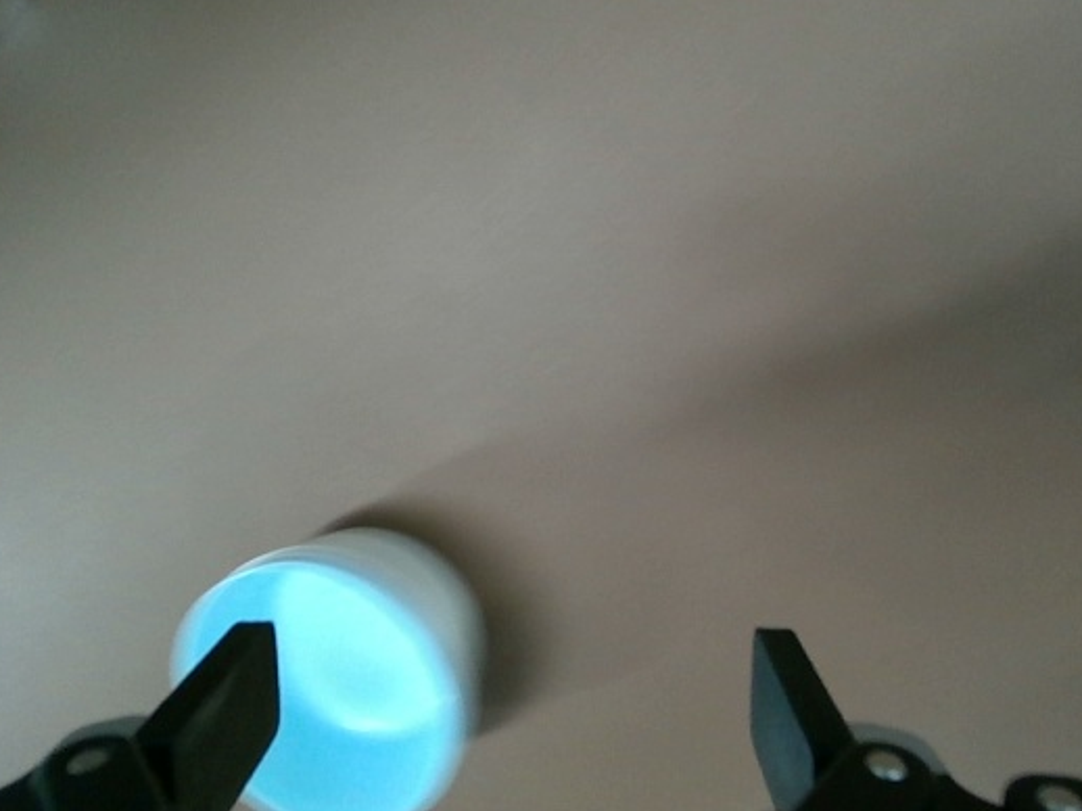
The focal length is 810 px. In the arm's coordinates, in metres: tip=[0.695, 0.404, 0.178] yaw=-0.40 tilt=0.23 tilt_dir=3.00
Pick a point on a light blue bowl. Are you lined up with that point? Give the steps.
Light blue bowl: at (400, 726)
Going straight down, the gripper lands at: (640, 420)
Gap right in the image ≈ -0.100 m
Gap up in the image ≈ -0.133 m
Image right, in the arm's axes = (cos(yaw), sin(yaw)) = (cos(-0.40), sin(-0.40)) = (0.921, -0.389)
Image up, in the arm's axes = (-sin(yaw), cos(yaw)) = (0.389, 0.921)
Move = gap right × image right + gap up × image up = -0.100 × (0.921, -0.389) + (-0.133) × (0.389, 0.921) = (-0.144, -0.084) m
Goal = tip + move = (0.695, 0.404) + (-0.144, -0.084) = (0.551, 0.320) m
Length of the move = √((-0.144)² + (-0.084)²) = 0.167 m
Lined up (within 0.02 m)? 0.167 ≥ 0.02, so no
